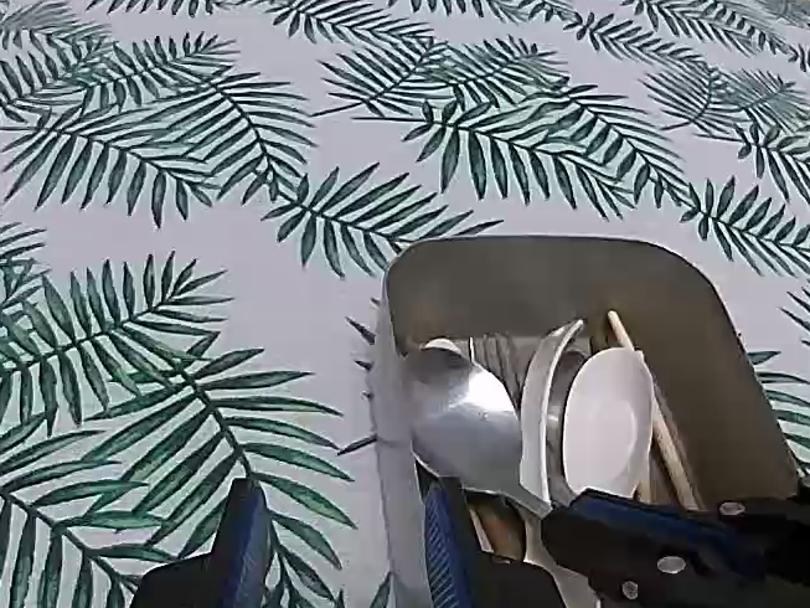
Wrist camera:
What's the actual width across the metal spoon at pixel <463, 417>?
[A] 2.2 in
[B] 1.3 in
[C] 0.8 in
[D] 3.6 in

[B]

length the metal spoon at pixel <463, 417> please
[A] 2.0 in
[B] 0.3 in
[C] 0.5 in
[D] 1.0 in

[A]

